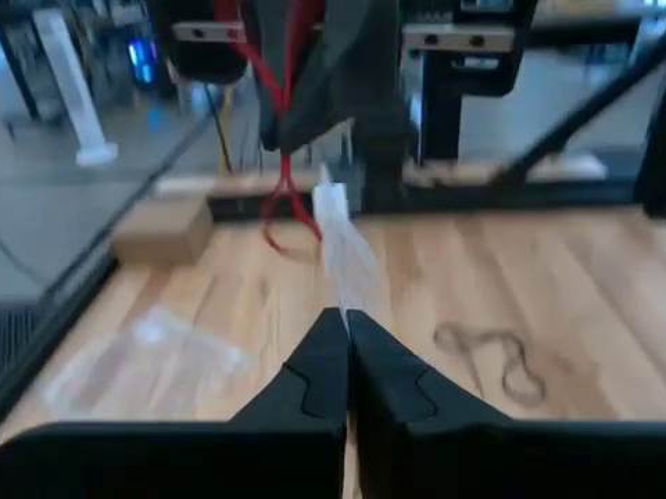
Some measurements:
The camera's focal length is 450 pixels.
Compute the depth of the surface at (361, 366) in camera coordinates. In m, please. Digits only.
0.081
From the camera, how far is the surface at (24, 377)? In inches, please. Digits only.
16.6
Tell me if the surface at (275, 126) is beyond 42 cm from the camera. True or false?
false
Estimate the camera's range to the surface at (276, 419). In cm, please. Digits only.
5.7
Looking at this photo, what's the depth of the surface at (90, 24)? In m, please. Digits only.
4.226
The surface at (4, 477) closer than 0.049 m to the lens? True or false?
true
